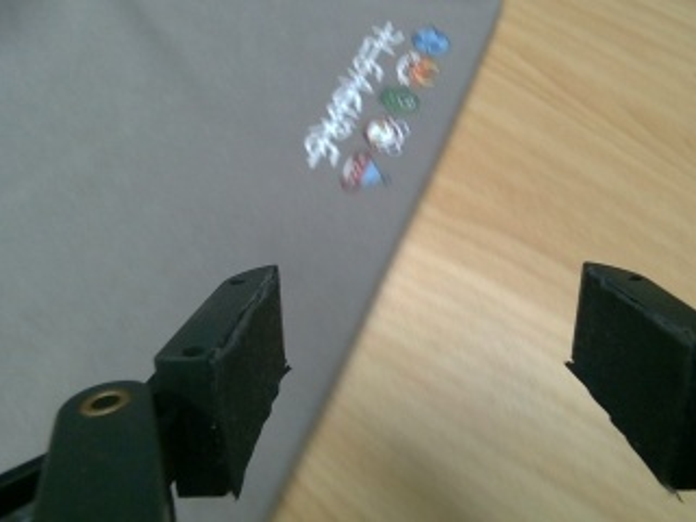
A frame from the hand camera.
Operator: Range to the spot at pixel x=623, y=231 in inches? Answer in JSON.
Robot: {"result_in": 7.4}
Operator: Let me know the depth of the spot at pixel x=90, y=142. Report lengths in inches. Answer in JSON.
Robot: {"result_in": 7.7}
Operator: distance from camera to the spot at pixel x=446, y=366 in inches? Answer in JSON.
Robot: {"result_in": 6.2}
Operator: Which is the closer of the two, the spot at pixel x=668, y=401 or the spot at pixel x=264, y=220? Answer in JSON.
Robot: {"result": "spot at pixel x=668, y=401"}
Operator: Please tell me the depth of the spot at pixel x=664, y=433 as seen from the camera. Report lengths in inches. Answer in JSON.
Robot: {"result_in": 2.7}
